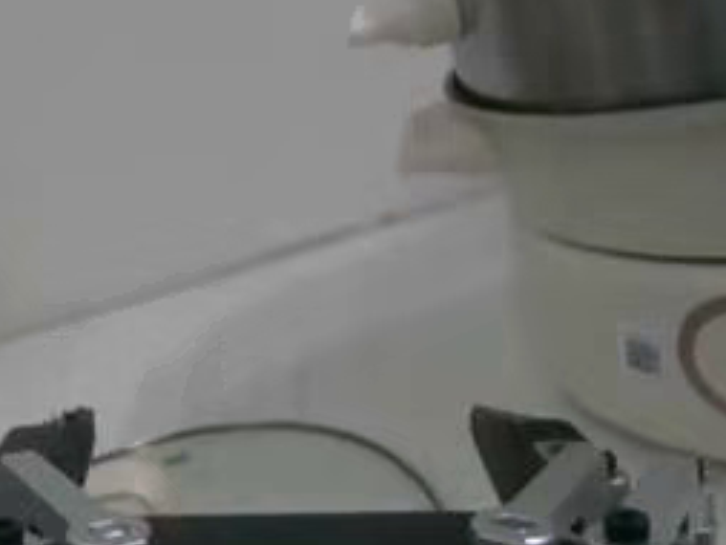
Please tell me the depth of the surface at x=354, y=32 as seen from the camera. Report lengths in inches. Roughly 15.3 inches
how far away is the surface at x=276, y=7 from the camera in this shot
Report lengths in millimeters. Roughly 695 millimeters
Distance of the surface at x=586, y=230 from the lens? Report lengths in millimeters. Roughly 366 millimeters
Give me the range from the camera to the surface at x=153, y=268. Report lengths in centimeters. Roughly 76.0 centimeters
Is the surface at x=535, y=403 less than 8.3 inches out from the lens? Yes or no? No
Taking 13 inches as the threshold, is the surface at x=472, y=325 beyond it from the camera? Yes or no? Yes
